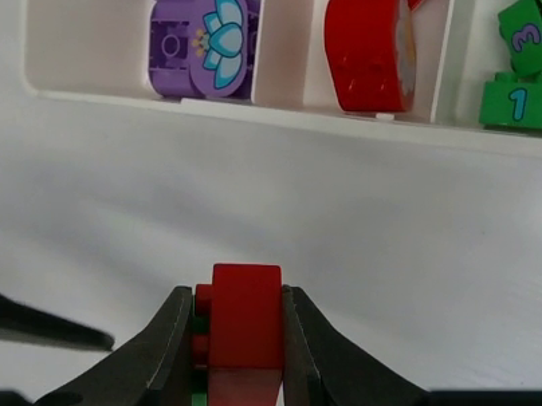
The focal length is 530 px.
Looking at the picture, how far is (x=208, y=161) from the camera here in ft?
1.155

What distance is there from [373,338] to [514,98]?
0.506 feet

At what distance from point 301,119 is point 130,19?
0.189m

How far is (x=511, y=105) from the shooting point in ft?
0.781

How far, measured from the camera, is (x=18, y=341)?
0.576ft

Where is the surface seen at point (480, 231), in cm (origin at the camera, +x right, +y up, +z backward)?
(11.0, -1.5, -28.2)

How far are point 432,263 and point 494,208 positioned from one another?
0.044 metres

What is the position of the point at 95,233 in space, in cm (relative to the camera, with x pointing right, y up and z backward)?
(-13.6, -2.4, -40.4)

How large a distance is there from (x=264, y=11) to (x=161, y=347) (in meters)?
0.200

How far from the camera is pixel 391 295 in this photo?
306 millimetres

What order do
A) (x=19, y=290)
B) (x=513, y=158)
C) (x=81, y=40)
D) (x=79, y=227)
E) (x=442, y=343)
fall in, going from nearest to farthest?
1. (x=513, y=158)
2. (x=442, y=343)
3. (x=81, y=40)
4. (x=79, y=227)
5. (x=19, y=290)

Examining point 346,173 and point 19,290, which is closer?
point 346,173

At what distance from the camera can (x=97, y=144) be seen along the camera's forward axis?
394 millimetres

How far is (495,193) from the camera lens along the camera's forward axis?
277mm

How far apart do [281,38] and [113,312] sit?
250mm

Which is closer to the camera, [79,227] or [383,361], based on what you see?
[383,361]

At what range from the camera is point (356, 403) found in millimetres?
67

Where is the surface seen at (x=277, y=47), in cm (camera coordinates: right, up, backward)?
(0.3, 7.9, -27.2)

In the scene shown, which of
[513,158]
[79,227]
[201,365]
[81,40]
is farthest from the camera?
[79,227]

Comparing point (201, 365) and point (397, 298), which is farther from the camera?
point (397, 298)

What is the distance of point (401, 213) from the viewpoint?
11.77 inches

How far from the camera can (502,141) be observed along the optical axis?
0.622 ft

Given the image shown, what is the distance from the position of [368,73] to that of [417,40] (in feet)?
0.162
